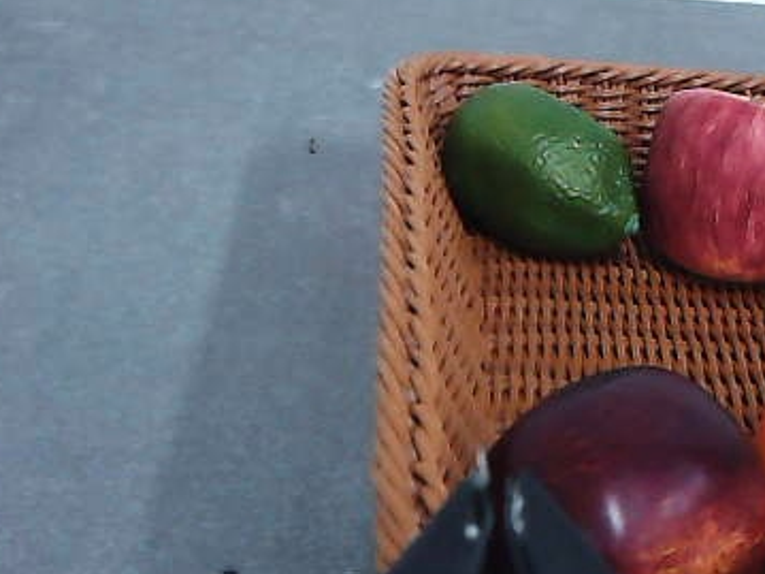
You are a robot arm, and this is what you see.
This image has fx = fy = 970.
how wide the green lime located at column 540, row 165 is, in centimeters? Roughly 8.1 cm.
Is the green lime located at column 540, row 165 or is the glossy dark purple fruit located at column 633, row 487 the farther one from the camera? The green lime.
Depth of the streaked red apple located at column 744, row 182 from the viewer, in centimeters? Roughly 33.5 cm.
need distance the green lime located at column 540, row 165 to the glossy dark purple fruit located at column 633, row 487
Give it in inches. Roughly 6.7 in.
